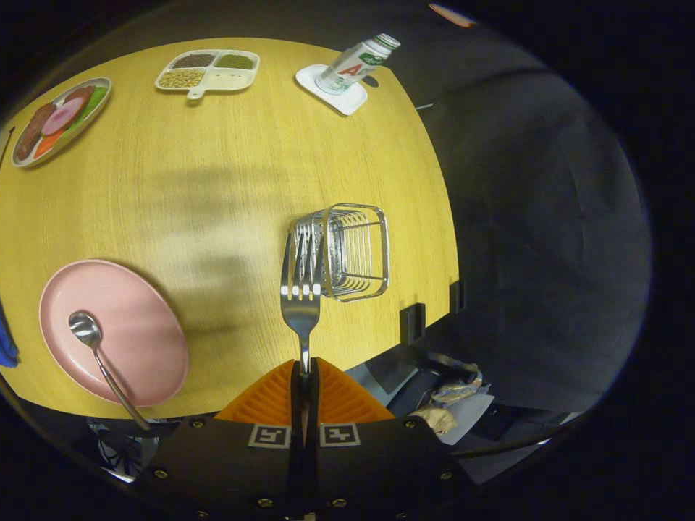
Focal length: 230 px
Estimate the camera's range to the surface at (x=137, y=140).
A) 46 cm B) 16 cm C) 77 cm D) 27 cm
B

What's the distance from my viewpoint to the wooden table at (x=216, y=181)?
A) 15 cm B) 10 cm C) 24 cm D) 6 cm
C

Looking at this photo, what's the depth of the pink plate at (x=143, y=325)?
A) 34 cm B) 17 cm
B

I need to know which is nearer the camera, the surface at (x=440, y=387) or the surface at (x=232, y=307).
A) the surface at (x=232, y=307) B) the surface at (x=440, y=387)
A

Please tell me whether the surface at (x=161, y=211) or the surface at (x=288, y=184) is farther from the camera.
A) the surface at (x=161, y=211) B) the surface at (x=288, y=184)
B

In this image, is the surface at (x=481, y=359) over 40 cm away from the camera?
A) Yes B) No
A

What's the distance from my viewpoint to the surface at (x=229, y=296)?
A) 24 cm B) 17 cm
A

